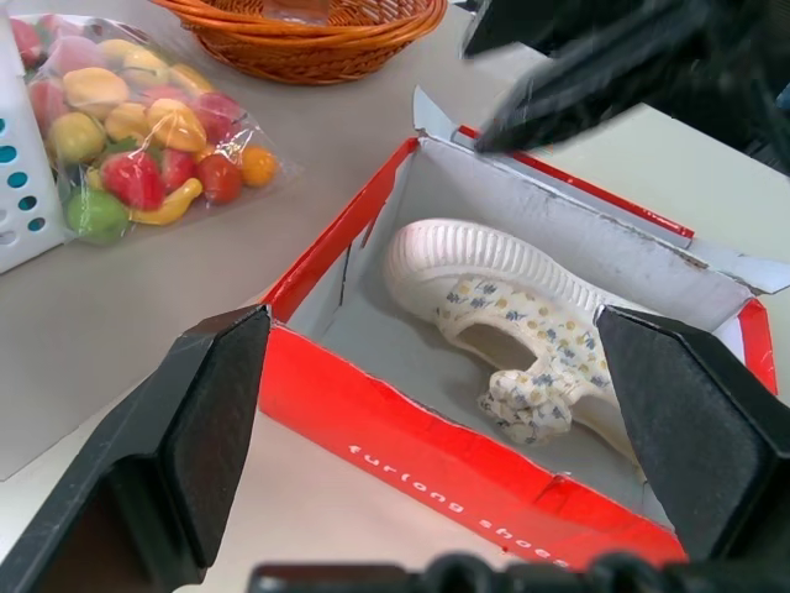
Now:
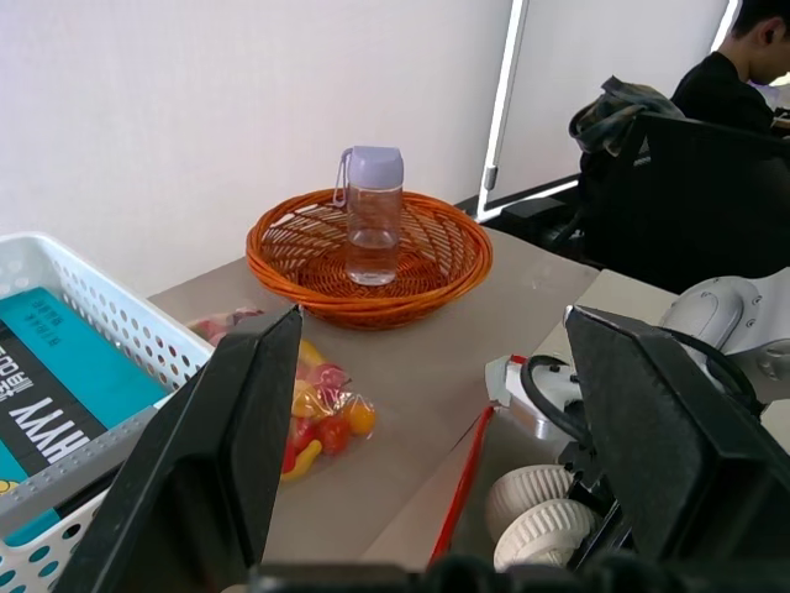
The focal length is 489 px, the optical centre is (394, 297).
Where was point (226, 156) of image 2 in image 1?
out of view
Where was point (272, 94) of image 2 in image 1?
out of view
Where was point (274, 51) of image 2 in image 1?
out of view
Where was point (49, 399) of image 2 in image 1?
out of view
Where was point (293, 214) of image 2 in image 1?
out of view
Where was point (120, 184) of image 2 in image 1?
out of view
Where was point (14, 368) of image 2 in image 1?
out of view
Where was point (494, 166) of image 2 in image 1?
out of view
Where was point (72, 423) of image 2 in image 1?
out of view
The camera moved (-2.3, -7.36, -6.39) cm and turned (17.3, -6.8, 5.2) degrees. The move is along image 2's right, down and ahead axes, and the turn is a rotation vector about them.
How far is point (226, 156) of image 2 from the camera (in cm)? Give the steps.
Same point in image 1: out of view, so can't triangulate
Depth: about 59.6 cm
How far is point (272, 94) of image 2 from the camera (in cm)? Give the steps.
Same point in image 1: out of view, so can't triangulate
Depth: about 62.5 cm
